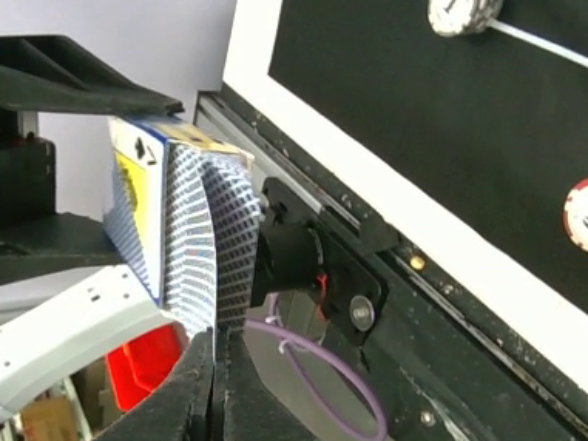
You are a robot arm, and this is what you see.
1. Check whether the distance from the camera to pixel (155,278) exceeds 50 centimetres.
no
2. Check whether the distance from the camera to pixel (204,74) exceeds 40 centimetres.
yes
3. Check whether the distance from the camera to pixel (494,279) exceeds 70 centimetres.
no
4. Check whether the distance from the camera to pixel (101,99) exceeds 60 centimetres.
no
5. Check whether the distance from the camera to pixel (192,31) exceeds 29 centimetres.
yes
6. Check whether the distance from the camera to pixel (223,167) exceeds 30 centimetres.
no
